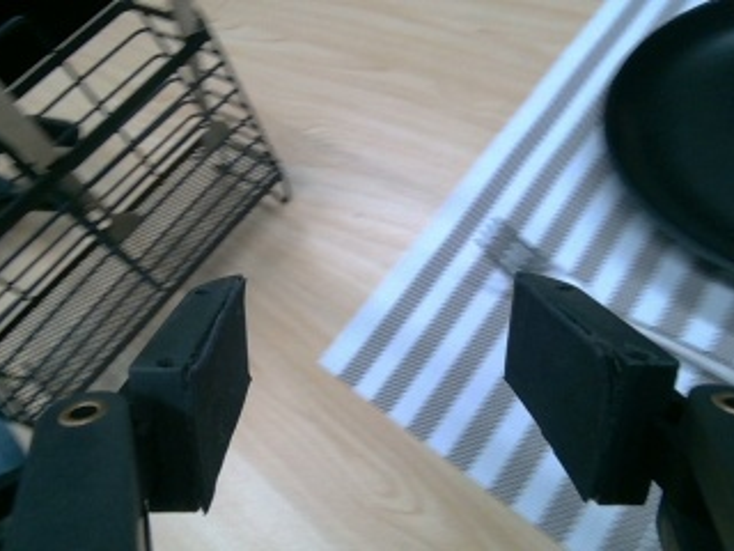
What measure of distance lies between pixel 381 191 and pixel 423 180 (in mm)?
27

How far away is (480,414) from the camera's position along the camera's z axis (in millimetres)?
238

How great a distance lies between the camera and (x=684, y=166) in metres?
0.27

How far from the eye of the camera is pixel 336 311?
283 mm

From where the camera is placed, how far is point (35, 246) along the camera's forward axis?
0.36 meters

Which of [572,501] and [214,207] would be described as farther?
[214,207]

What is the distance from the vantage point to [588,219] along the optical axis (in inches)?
10.92

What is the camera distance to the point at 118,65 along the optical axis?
1.556 feet

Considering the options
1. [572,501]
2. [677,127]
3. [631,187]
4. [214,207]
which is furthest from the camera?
[214,207]

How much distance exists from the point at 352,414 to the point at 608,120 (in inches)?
8.16

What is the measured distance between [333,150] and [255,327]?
0.452 feet

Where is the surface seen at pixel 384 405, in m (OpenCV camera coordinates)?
(0.008, 0.065, 0.250)

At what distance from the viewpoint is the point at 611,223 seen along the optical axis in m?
0.27

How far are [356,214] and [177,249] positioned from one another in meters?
0.12

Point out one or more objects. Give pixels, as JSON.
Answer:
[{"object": "basket", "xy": [83, 216]}]

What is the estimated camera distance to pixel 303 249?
1.015 feet

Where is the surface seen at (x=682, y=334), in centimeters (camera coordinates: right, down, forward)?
(14.5, 2.7, 23.7)

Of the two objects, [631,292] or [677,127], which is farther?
[677,127]
